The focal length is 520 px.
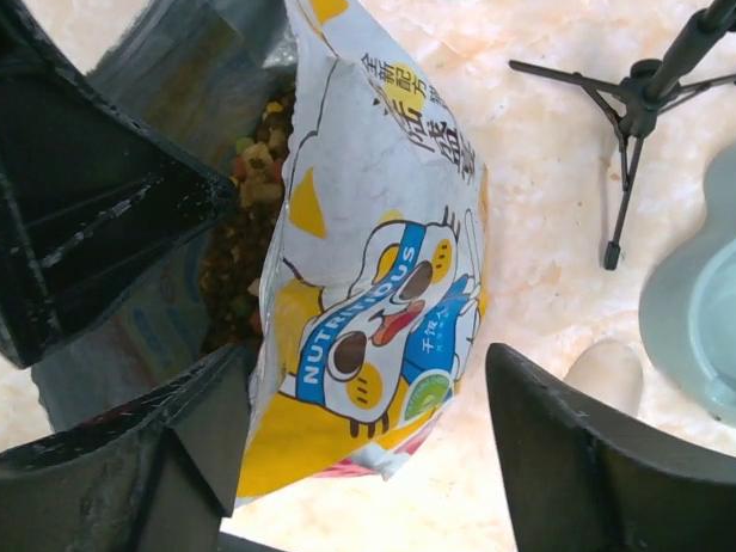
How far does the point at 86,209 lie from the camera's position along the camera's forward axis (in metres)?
0.13

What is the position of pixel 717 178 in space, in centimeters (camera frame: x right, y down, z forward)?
(26.9, -7.5, 38.9)

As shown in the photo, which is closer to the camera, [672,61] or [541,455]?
[541,455]

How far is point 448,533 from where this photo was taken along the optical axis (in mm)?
415

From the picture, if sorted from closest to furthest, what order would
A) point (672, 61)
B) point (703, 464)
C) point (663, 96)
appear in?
point (703, 464)
point (672, 61)
point (663, 96)

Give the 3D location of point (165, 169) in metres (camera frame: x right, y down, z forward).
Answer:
(-0.058, -0.030, 0.148)

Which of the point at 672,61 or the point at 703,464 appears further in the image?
the point at 672,61

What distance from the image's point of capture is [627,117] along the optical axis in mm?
382

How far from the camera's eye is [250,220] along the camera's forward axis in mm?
322

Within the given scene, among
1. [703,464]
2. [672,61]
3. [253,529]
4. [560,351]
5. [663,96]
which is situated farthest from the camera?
[253,529]

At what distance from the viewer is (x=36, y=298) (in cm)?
11.6

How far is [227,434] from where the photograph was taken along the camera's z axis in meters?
0.13

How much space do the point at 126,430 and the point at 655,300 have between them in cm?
39.7

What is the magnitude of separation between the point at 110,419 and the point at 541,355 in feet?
1.23

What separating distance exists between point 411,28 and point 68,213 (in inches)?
15.88

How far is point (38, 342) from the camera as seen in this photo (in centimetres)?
12.0

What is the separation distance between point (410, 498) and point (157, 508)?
0.37 meters

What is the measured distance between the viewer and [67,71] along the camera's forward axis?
10.7 centimetres

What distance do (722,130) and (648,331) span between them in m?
0.17

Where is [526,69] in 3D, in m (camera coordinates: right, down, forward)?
(0.132, -0.172, 0.427)

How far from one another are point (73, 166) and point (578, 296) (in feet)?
1.24

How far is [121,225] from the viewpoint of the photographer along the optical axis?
0.463 ft

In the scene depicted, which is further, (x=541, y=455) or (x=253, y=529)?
(x=253, y=529)
